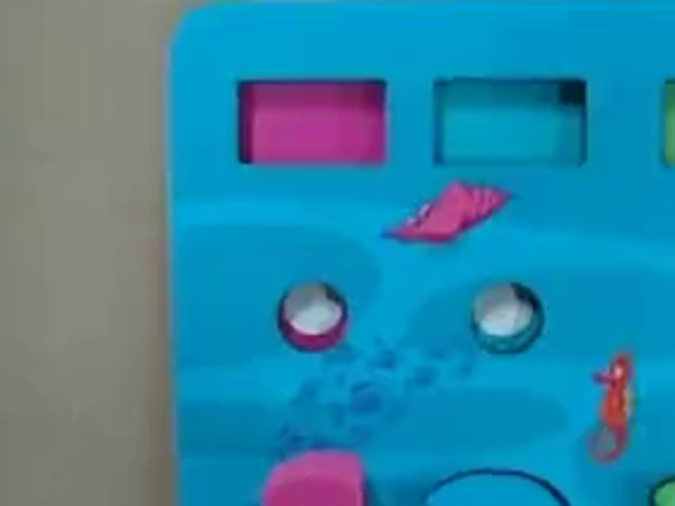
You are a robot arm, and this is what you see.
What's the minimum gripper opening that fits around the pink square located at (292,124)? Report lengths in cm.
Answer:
1.3 centimetres
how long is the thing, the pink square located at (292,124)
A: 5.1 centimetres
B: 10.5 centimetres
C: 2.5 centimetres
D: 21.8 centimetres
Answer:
C
